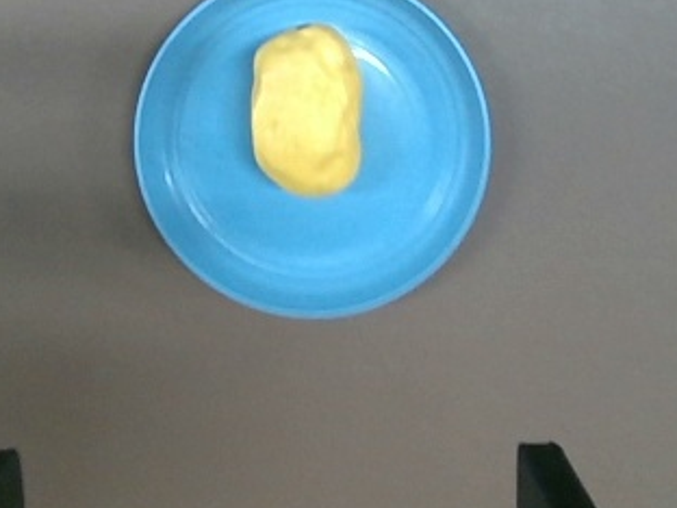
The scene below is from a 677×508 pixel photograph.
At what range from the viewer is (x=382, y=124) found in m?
0.472

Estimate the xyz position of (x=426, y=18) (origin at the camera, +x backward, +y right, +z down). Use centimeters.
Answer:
(-44.4, 4.8, -12.8)

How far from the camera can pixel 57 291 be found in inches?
20.17

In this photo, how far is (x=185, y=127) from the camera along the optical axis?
1.545 ft

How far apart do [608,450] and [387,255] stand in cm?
19.0

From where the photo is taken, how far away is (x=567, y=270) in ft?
1.651

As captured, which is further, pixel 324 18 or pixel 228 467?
pixel 228 467

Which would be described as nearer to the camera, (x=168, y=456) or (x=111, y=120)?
(x=111, y=120)

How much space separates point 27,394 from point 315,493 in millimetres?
191

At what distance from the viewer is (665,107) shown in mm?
473

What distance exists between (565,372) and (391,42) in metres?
0.227

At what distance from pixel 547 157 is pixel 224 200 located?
188 millimetres

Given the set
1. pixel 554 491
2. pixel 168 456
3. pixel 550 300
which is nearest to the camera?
pixel 554 491

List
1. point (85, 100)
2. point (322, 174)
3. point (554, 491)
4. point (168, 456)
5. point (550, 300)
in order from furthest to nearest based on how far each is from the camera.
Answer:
point (168, 456)
point (550, 300)
point (85, 100)
point (322, 174)
point (554, 491)

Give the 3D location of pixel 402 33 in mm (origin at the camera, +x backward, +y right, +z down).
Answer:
(-452, 35, -121)

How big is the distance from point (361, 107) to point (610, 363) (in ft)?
0.716

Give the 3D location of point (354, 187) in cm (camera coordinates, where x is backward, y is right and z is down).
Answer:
(-48.3, 0.9, -3.9)

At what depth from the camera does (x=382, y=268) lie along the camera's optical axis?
49.2 centimetres

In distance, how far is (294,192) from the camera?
1.500 ft

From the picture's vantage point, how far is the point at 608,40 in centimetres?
46.2

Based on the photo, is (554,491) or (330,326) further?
(330,326)

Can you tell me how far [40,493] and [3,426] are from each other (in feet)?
0.166

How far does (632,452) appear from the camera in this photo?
538 millimetres
